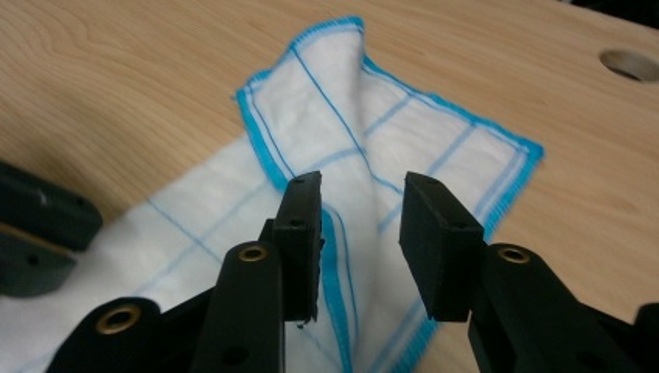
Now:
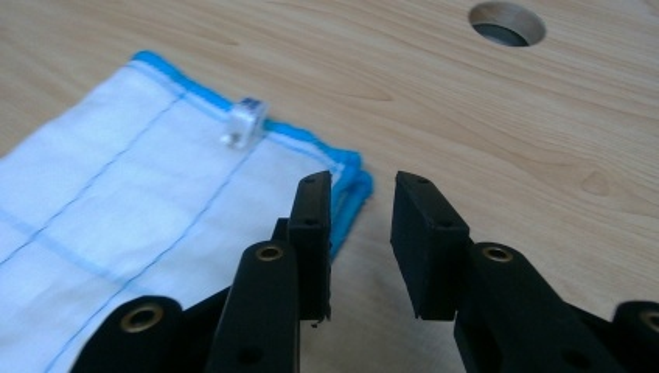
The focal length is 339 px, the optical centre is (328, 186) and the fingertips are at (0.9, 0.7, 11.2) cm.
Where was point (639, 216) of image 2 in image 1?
out of view
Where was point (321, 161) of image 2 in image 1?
[509, 144]
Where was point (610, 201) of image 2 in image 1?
out of view
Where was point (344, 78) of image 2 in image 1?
[506, 86]
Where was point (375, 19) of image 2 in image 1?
[523, 50]
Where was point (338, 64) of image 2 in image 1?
[500, 76]
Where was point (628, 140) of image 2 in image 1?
out of view
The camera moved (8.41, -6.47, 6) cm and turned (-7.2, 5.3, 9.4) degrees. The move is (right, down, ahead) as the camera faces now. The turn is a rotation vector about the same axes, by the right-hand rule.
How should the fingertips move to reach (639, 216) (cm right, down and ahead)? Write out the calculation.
In image 1: out of view, so can't triangulate
Estimated depth: about 14.9 cm
Right of the camera: about 13.8 cm
Down from the camera: about 1.4 cm
Offset = (right, down, depth) - fingertips = (13.8, 1.4, 14.9) - (0.9, 0.7, 11.2) = (12.9, 0.7, 3.7) cm
Is that point where the fingertips would close? no
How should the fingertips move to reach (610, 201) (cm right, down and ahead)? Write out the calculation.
In image 1: out of view, so can't triangulate
Estimated depth: about 15.3 cm
Right of the camera = (x - centre x) * depth / focal length = (610 - 328) * 15.3 / 339 = 12.7 cm
Down from the camera = (y - centre y) * depth / focal length = (201 - 186) * 15.3 / 339 = 0.7 cm
Offset = (right, down, depth) - fingertips = (12.7, 0.7, 15.3) - (0.9, 0.7, 11.2) = (11.8, 0.0, 4.1) cm
Is that point where the fingertips would close? no
